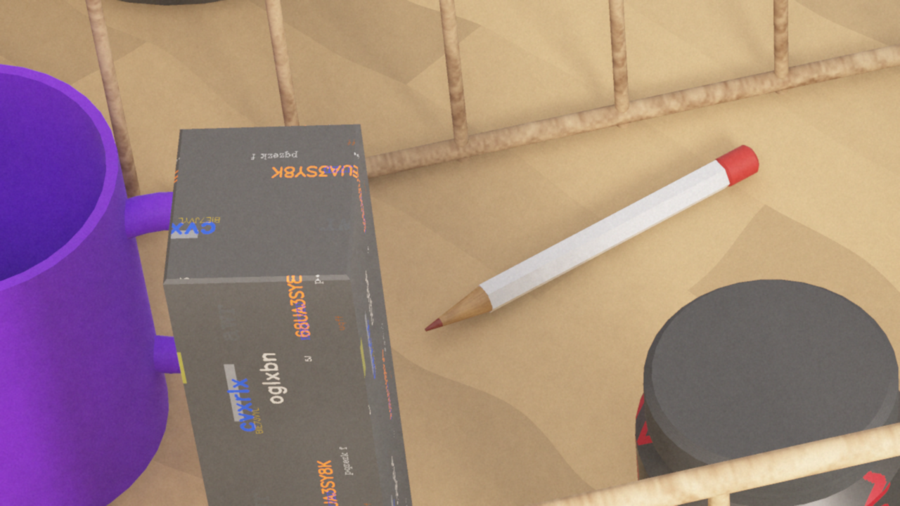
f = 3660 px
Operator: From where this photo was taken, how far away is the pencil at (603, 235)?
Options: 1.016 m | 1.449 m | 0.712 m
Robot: 1.016 m
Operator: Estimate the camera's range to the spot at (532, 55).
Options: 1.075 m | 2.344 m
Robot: 1.075 m
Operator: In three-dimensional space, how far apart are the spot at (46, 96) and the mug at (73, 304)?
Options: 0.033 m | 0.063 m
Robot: 0.063 m
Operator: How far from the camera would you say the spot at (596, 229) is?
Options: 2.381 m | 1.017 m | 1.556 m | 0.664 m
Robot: 1.017 m
